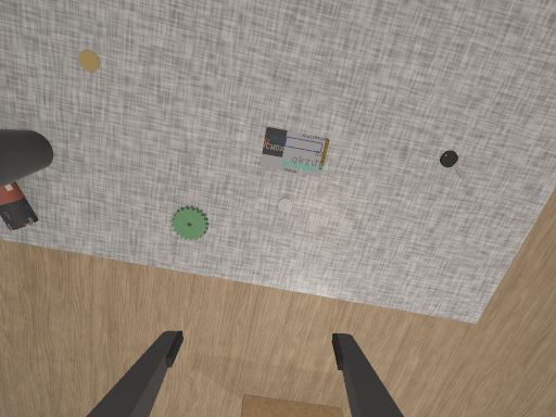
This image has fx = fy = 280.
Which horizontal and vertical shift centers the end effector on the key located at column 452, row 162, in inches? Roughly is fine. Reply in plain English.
Needs 10 inches to the right and 1 inch up to point at the key located at column 452, row 162.
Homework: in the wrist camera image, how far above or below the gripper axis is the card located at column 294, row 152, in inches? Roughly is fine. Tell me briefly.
Just 2 inches up.
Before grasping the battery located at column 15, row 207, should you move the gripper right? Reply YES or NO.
NO
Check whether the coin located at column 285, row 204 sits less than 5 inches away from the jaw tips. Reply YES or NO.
NO
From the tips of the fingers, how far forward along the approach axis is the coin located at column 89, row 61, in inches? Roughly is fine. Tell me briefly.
10 inches or so.
